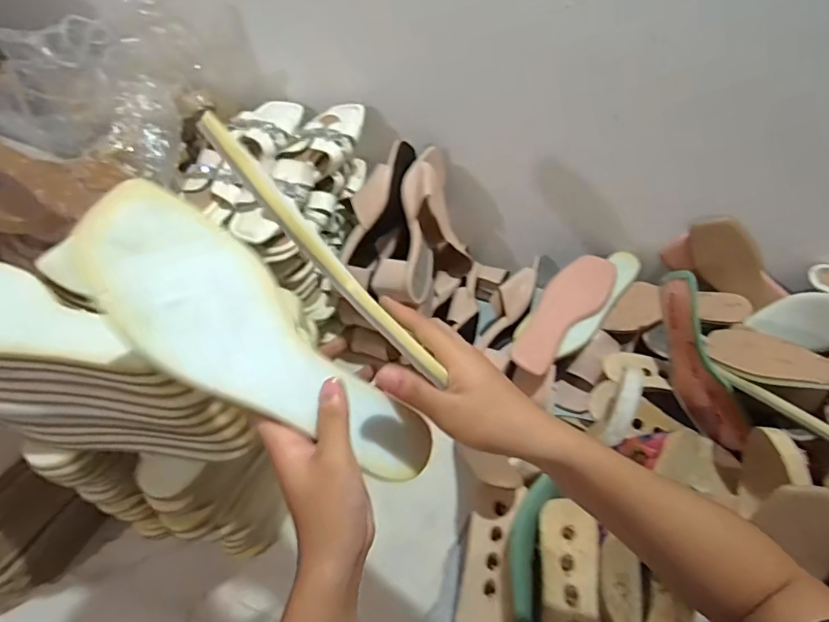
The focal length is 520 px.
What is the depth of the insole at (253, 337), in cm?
32.2
